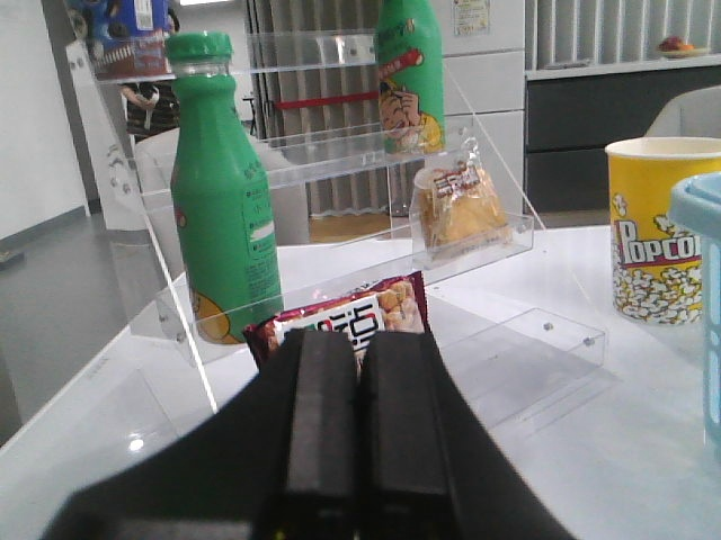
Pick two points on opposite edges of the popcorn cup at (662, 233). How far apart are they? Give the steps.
True span ≈ 19.9 cm
Endpoints: (662, 137), (662, 323)
Span in the image = 323 − 137 = 186 px
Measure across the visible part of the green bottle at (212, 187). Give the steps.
True span ≈ 6.4 cm
Endpoints: (171, 194), (266, 179)
Span in the image = √((266 − 171)² + (194 − 179)²) = 96 px
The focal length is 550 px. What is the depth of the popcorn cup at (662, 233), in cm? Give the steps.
Distance = focal length × true span / span in the image = 550 × 19.9 / 186 = 58.8 cm
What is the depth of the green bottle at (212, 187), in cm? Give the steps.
Distance = focal length × true span / span in the image = 550 × 6.4 / 96 = 36.7 cm
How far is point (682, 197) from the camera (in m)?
0.35
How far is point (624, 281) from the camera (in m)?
0.59
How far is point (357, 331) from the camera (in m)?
0.38
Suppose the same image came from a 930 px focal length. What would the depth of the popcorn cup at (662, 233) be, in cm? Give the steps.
Distance = focal length × true span / span in the image = 930 × 19.9 / 186 = 99.5 cm
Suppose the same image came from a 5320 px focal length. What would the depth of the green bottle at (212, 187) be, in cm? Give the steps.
Distance = focal length × true span / span in the image = 5320 × 6.4 / 96 = 354.7 cm
